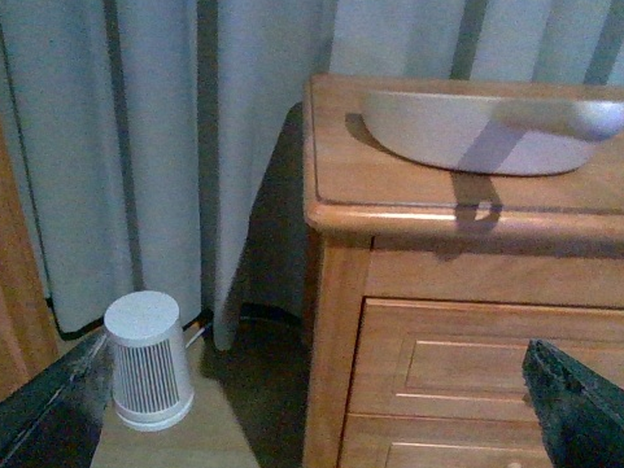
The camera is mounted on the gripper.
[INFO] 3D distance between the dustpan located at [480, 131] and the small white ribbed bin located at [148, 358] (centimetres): 43.7
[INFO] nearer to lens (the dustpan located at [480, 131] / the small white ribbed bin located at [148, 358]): dustpan
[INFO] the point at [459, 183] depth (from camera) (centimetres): 42.1
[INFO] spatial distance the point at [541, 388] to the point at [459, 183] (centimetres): 33.9
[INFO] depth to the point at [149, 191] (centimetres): 79.4
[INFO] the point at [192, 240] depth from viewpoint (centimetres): 87.4
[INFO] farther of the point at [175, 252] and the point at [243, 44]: point at [175, 252]
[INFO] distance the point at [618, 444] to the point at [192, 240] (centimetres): 83.4
